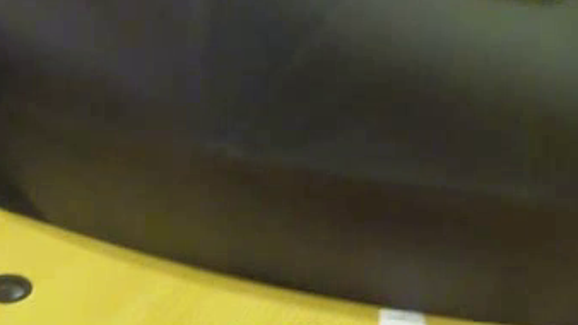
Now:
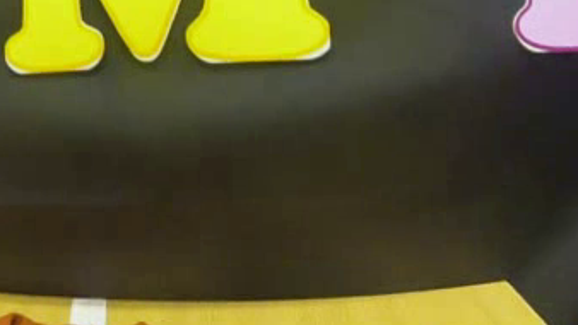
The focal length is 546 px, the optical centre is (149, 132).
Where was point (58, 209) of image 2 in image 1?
[436, 192]
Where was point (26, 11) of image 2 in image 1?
out of view
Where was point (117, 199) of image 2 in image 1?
[522, 189]
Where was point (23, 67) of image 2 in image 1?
out of view
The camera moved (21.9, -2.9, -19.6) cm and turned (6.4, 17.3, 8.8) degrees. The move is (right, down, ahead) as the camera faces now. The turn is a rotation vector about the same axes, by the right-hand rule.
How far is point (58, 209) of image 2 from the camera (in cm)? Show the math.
Same point in image 1: (436, 192)
Lens distortion: too large to triangulate
Estimated depth ≈ 63.3 cm
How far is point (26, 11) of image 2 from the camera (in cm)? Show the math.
Same point in image 1: out of view, so can't triangulate
Estimated depth ≈ 56.8 cm
